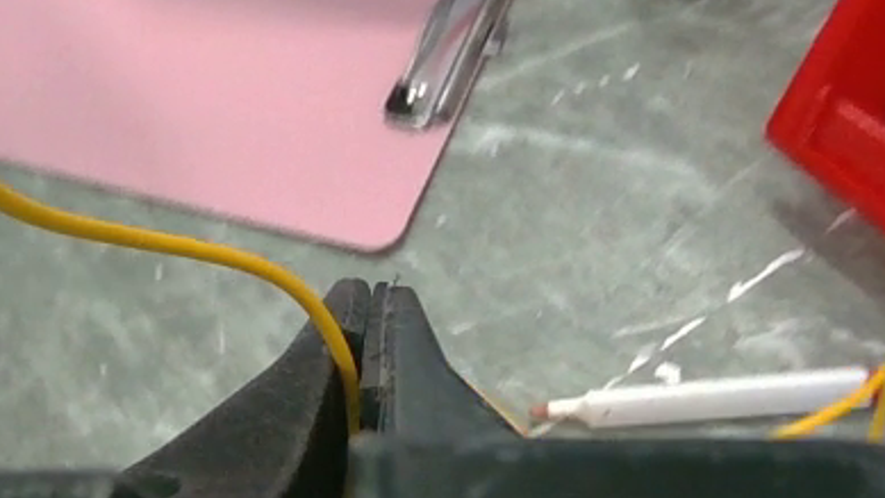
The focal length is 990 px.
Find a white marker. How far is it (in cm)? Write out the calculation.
Position in the image: (761, 394)
Edges: (533, 417), (859, 387)
Apparent size = √((859 - 533)² + (417 - 387)²) = 327 px
Physical size ≈ 10.2 cm
Depth = focal length × physical size / apparent size = 990 × 10.2 / 327 = 30.9 cm
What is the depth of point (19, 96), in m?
0.49
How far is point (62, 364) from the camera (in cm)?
39.9
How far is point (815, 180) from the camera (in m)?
0.35
